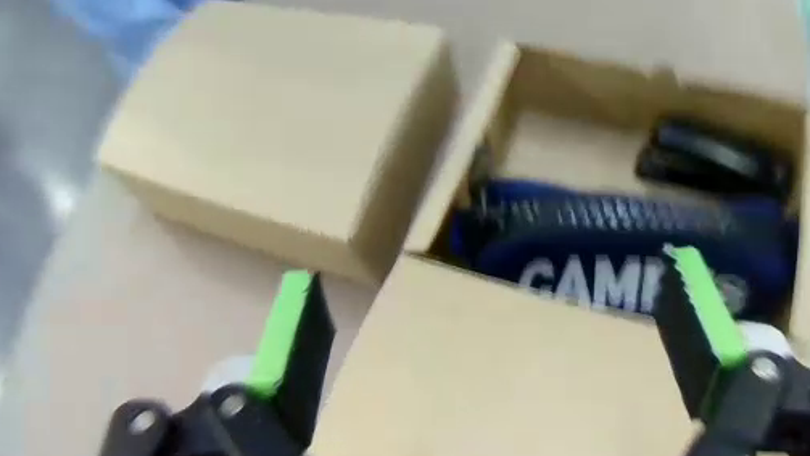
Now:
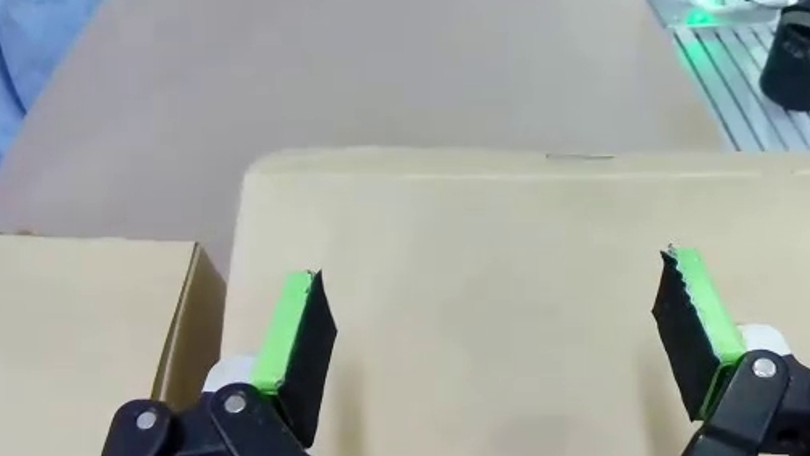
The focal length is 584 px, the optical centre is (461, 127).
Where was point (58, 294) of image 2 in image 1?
[345, 46]
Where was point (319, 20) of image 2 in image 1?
out of view
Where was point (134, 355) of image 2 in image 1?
[394, 82]
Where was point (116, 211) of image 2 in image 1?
[364, 14]
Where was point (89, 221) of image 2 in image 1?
[342, 17]
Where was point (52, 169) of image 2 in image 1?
out of view
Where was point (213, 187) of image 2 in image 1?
[439, 9]
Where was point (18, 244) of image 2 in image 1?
[314, 15]
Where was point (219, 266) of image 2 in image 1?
[437, 59]
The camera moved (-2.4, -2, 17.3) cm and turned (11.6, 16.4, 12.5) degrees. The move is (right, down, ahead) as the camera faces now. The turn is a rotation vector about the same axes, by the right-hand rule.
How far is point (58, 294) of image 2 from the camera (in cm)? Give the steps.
Same point in image 1: (345, 46)
Lens distortion: too large to triangulate
Depth by eye ≈ 21.1 cm
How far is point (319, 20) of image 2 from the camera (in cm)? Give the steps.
Same point in image 1: out of view, so can't triangulate
Depth by eye ≈ 51.9 cm
